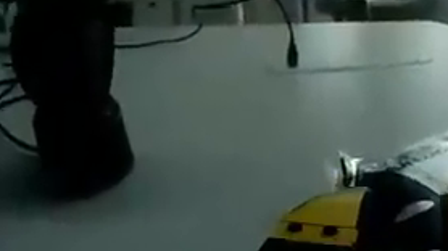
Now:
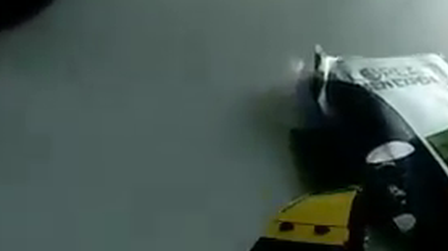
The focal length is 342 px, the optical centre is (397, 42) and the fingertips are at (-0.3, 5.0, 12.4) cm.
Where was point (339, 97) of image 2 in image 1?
[370, 185]
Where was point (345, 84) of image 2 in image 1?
[372, 174]
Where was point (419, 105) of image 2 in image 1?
[439, 170]
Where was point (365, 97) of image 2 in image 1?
[392, 178]
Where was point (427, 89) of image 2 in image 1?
[446, 156]
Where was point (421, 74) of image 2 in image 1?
[439, 147]
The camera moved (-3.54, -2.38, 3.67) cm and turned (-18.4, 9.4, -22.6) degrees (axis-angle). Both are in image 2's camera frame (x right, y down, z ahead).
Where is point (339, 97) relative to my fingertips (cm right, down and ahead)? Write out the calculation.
In image 1: (370, 185)
Lens distortion: too large to triangulate
Estimated depth: about 16.4 cm
Right of the camera = (x - centre x) * depth / focal length = (339 - 397) * 16.4 / 342 = -2.8 cm
Down from the camera = (y - centre y) * depth / focal length = (97 - 42) * 16.4 / 342 = 2.6 cm
From the fingertips = (right, down, depth) - fingertips = (-2.8, 2.6, 16.4) - (-0.3, 5.0, 12.4) = (-2.5, -2.4, 4.0) cm
Would the fingertips close on that exact spot? no
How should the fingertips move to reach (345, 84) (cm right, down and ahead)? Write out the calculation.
In image 1: (372, 174)
Lens distortion: too large to triangulate
Estimated depth: about 17.1 cm
Right of the camera = (x - centre x) * depth / focal length = (345 - 397) * 17.1 / 342 = -2.6 cm
Down from the camera = (y - centre y) * depth / focal length = (84 - 42) * 17.1 / 342 = 2.1 cm
From the fingertips = (right, down, depth) - fingertips = (-2.6, 2.1, 17.1) - (-0.3, 5.0, 12.4) = (-2.3, -2.9, 4.7) cm
Would the fingertips close on that exact spot? no
